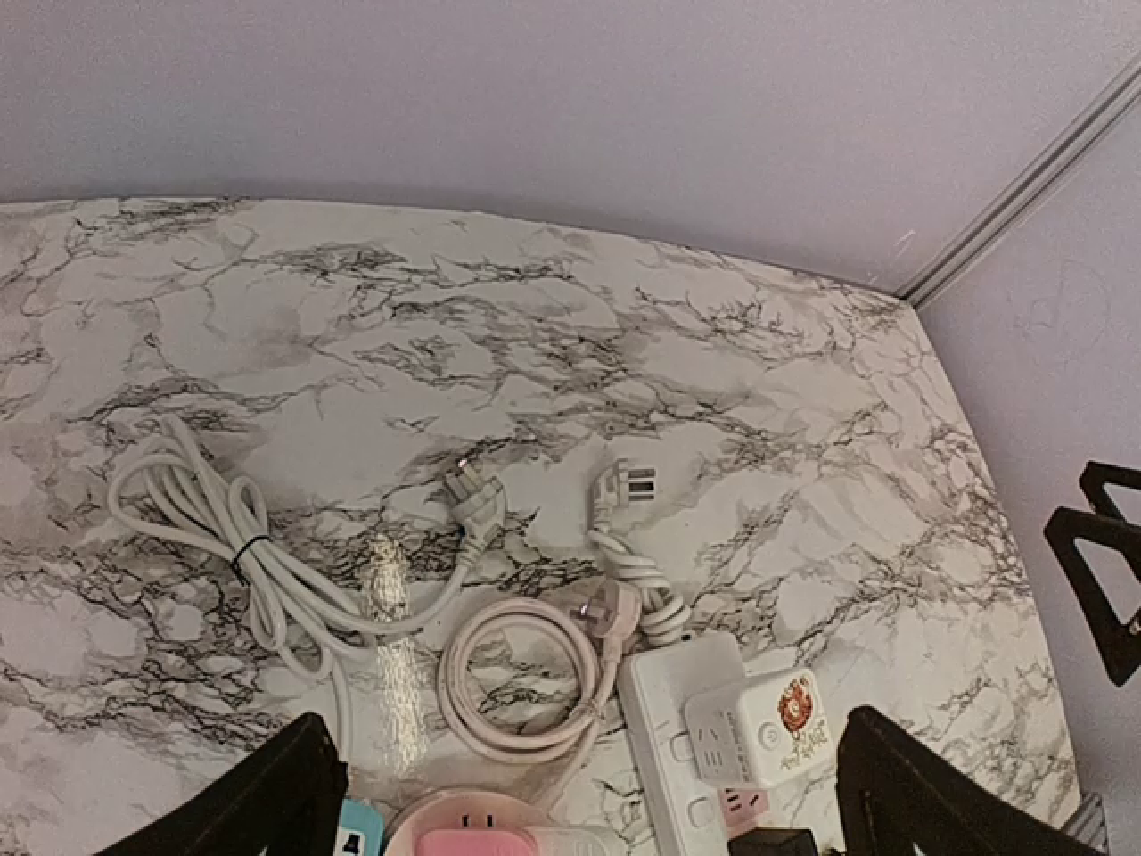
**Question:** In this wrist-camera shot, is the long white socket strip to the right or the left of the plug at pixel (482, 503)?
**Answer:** right

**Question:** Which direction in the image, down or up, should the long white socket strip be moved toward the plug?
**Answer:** up

